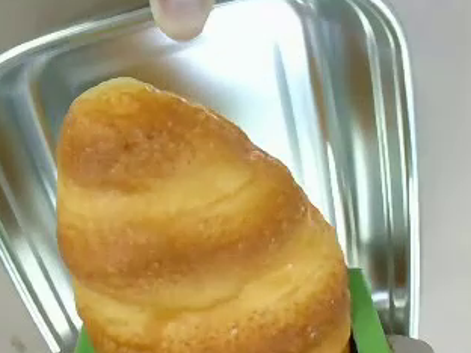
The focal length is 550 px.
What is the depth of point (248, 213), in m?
0.093
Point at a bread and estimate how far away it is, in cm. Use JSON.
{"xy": [206, 266], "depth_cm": 9.2}
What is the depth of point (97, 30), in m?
0.136
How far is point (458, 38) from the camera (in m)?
0.200
